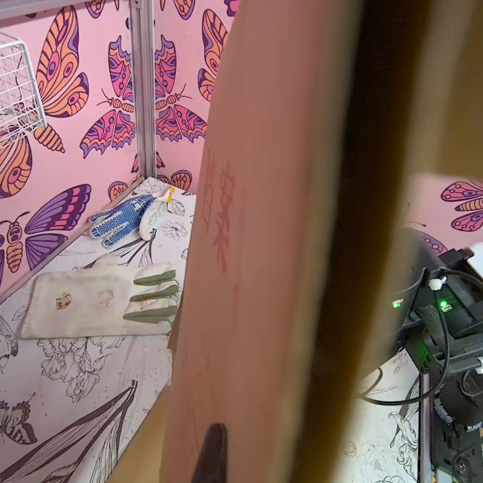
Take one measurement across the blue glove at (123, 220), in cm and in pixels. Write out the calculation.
Actual size ≈ 13.2 cm
Edge pixels: (92, 235), (146, 210)
Apparent size = √((146 - 92)² + (235 - 210)²) = 60 px
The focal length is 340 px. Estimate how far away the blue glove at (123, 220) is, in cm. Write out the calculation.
Depth = focal length × actual size / apparent size = 340 × 13.2 / 60 = 74.8 cm
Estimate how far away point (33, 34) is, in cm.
52.3
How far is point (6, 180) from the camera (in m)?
0.558
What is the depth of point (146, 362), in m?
0.554
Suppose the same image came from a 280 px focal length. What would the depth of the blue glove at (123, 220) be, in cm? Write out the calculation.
Depth = focal length × actual size / apparent size = 280 × 13.2 / 60 = 61.6 cm
